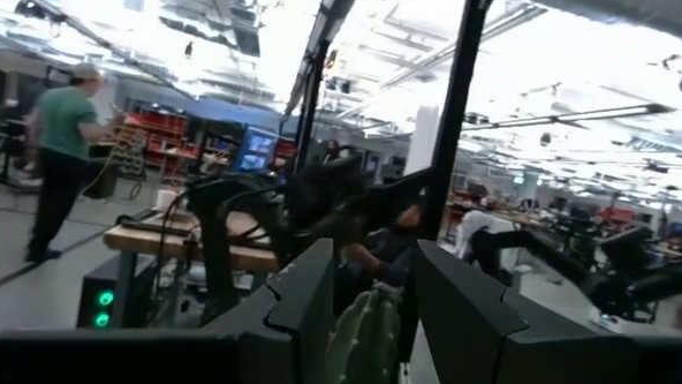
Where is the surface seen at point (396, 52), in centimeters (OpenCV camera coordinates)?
(77.4, -192.3, 514.1)

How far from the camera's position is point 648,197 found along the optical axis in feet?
16.557

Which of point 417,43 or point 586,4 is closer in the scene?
point 586,4

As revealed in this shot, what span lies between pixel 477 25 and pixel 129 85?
6.275 meters

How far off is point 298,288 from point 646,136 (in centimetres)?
633.0

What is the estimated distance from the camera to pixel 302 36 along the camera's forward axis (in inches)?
190.99

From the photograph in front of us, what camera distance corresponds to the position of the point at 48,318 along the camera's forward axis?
8.020 ft

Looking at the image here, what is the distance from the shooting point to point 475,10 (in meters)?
0.675

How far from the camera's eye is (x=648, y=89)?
13.952ft

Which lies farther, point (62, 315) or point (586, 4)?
point (586, 4)

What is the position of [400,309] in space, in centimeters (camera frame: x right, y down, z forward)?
(11.7, 23.0, 72.8)

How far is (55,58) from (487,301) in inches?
277.15

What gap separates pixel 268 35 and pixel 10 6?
3.559m

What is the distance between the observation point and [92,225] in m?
4.625

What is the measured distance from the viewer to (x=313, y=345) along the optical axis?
0.237 ft

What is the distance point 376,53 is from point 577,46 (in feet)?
8.230

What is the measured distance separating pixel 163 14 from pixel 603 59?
5400 millimetres

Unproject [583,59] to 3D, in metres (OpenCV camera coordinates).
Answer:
(2.670, -1.457, 4.037)

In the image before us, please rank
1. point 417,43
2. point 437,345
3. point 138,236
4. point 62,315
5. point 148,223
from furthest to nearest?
point 417,43 → point 62,315 → point 148,223 → point 138,236 → point 437,345

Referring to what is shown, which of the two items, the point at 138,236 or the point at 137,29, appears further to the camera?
the point at 137,29

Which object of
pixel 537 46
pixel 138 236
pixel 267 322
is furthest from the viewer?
pixel 537 46

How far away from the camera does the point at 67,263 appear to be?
3.379 metres

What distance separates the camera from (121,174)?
594.9 centimetres
